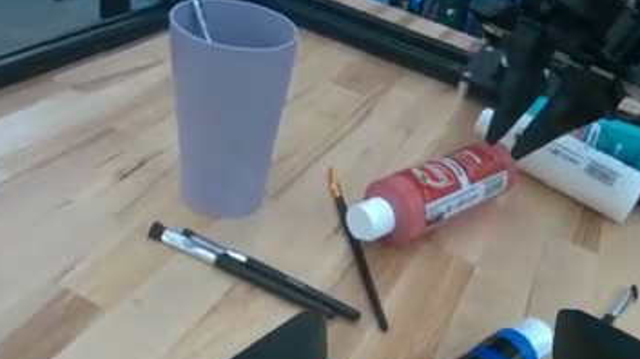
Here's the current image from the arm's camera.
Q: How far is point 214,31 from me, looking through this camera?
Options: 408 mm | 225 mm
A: 408 mm
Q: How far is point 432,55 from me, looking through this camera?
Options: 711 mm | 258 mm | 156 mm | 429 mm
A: 711 mm
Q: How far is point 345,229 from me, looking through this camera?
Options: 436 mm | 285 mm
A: 436 mm
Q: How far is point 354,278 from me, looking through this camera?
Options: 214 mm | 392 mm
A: 392 mm
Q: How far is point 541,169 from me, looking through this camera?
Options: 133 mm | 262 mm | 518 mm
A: 518 mm
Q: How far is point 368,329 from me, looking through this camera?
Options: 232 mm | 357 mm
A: 357 mm
